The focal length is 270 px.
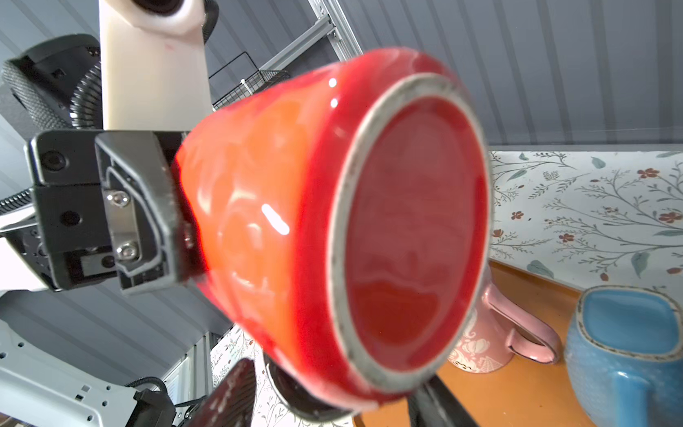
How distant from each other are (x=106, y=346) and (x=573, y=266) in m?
0.889

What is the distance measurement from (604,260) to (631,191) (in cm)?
10.7

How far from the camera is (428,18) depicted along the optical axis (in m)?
0.533

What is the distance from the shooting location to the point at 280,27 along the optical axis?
658mm

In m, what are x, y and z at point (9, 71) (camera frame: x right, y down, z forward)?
(-0.186, -0.075, 0.146)

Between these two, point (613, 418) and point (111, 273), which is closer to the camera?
point (111, 273)

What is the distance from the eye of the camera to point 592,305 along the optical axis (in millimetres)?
203

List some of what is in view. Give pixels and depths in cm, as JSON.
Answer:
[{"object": "mug", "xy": [293, 231], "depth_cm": 4.5}]

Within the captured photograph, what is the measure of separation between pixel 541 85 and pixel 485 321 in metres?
0.408

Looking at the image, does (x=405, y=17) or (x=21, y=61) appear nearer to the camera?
(x=21, y=61)

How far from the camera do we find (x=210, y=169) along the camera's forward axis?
0.222 ft

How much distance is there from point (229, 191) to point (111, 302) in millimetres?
754

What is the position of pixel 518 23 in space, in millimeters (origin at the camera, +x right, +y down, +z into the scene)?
(270, -272, 432)

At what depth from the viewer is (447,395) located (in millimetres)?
76

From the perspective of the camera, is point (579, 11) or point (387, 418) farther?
point (579, 11)

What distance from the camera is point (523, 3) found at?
41.2cm

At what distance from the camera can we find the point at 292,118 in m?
0.051

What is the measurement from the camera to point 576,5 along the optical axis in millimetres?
373
